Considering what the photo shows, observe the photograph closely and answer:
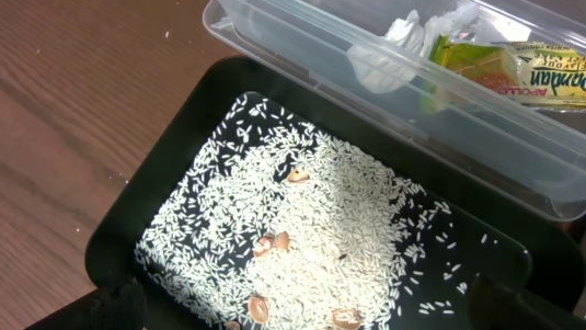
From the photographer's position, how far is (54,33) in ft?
1.14

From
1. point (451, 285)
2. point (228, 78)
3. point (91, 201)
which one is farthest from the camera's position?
point (91, 201)

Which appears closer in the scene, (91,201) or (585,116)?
(585,116)

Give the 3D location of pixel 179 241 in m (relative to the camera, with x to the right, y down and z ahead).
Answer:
(-0.087, 0.059, 0.273)

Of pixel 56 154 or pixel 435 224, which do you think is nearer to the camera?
pixel 435 224

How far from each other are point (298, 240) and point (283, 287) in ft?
0.11

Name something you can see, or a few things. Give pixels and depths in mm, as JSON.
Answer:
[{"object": "crumpled tissue", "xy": [389, 63], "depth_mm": 188}, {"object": "snack wrapper", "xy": [529, 74], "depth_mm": 245}]

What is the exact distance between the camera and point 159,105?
307mm

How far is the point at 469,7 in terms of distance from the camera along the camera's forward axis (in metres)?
0.25

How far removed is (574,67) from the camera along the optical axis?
238mm

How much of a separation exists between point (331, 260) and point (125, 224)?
15.1cm

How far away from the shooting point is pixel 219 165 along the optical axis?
0.927 feet

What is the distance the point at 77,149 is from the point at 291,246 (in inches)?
8.14

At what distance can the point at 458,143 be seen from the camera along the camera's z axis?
0.23 meters

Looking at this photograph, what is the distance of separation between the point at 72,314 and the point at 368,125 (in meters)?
0.20

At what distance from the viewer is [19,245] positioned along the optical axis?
29.9 centimetres

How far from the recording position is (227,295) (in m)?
0.26

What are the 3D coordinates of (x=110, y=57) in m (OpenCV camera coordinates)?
(-0.167, -0.098, 0.328)
